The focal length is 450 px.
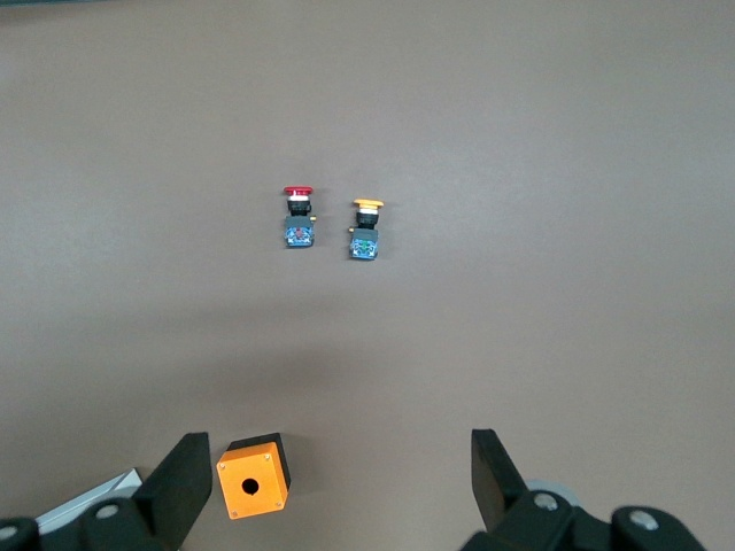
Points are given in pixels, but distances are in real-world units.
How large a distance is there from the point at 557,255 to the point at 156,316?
55.8cm

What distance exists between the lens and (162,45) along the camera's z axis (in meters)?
0.580

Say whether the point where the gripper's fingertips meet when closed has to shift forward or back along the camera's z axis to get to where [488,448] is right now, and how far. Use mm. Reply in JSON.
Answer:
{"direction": "back", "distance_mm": 31}

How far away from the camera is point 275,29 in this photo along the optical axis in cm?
58.0

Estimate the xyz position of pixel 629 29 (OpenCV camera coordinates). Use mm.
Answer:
(346, -331, 586)

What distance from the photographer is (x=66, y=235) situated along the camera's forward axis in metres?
0.598

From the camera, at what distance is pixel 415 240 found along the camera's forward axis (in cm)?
60.6

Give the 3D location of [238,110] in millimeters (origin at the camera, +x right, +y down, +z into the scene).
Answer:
(-175, -221, 588)

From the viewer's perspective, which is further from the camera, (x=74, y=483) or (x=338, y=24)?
(x=74, y=483)

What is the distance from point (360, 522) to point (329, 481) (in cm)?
7.7

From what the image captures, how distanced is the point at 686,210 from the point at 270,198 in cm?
57.0

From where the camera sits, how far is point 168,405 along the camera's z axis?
620 mm

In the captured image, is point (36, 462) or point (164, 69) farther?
point (36, 462)

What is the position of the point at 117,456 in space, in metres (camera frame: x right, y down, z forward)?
(-0.358, 0.254, 0.624)

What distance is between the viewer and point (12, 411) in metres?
0.616

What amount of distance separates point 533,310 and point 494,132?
24.9 centimetres

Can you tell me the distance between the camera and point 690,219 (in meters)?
0.608

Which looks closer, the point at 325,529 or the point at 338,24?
the point at 338,24

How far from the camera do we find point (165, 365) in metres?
0.615

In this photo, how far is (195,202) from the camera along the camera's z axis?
597 millimetres

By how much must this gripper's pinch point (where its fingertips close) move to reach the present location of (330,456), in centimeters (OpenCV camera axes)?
(-4.6, 19.4, 46.5)

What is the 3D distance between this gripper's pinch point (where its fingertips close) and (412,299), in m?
0.455

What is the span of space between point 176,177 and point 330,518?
0.525 m

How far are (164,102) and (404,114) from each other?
0.319 meters

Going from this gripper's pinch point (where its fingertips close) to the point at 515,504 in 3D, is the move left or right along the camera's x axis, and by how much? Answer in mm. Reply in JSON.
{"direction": "right", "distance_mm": 46}
